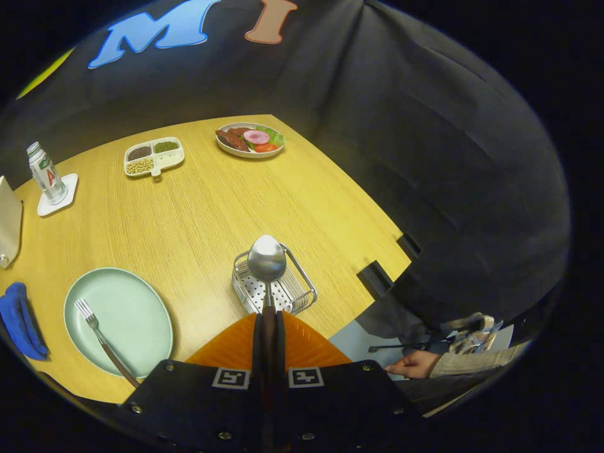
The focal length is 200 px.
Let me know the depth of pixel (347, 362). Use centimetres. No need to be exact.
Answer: 7
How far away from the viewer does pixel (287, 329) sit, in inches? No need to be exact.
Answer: 4
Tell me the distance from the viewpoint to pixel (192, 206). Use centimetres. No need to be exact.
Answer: 36
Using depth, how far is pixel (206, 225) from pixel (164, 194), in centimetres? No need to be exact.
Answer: 13
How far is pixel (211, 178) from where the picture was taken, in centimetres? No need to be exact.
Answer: 42
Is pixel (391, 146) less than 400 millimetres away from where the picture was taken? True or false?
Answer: False.
